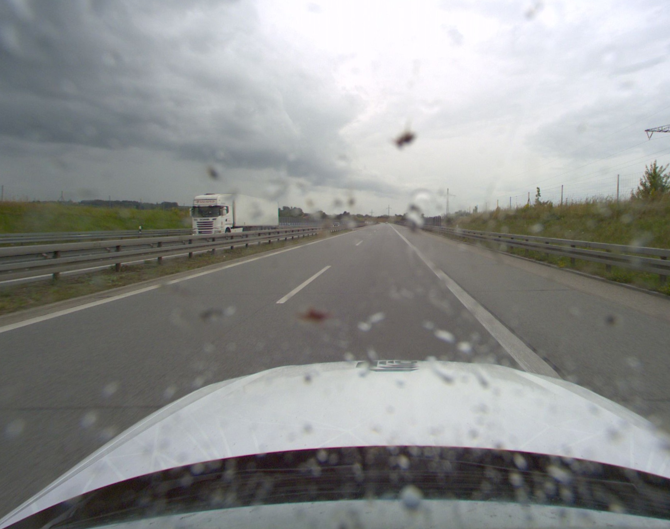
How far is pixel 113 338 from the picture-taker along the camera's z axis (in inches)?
220

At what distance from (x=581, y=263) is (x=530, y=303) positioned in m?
6.41

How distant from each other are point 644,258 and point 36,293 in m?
14.5

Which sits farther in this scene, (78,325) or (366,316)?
(78,325)

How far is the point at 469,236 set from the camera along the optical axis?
2535 centimetres

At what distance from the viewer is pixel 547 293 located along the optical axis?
722 cm

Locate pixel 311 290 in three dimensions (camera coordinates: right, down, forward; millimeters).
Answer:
(-460, 547, 8699)

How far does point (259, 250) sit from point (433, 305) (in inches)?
598

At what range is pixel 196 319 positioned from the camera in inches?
255

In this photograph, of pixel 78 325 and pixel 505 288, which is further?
pixel 505 288

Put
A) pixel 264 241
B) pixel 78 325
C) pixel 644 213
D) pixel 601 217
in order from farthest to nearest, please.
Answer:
1. pixel 264 241
2. pixel 601 217
3. pixel 644 213
4. pixel 78 325

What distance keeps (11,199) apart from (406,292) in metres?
32.8

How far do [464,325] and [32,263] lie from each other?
8.85 metres

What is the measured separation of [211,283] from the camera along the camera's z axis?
1015 cm

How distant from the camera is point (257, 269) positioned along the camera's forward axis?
42.0 feet

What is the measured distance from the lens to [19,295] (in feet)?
28.2

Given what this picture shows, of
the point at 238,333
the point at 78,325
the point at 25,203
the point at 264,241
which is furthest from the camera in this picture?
the point at 25,203

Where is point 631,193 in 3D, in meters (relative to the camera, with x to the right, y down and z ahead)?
(12.27, -2.81, 13.79)

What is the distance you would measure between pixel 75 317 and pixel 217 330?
296cm

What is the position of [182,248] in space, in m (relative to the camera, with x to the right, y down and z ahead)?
(-5.41, -0.65, 14.42)

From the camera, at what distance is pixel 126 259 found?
454 inches

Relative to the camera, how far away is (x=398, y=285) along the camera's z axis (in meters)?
8.77
